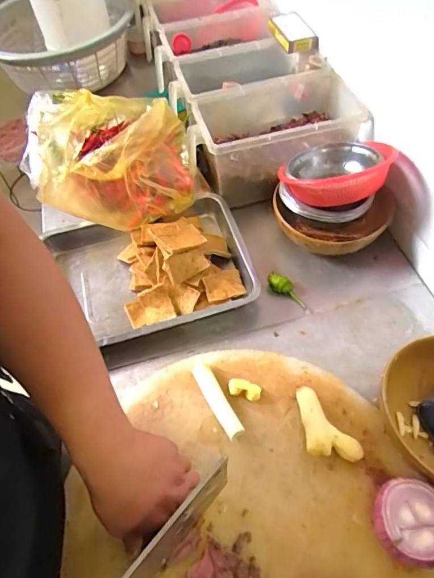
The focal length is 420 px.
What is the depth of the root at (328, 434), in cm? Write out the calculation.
Endpoints: (297, 389), (359, 461)
Physical span ≈ 11.6 cm
Span in pixels = √((359 − 297)² + (461 − 389)²) = 95 px
Depth = focal length × physical span ÷ span in pixels = 420 × 11.6 ÷ 95 = 51.3 cm
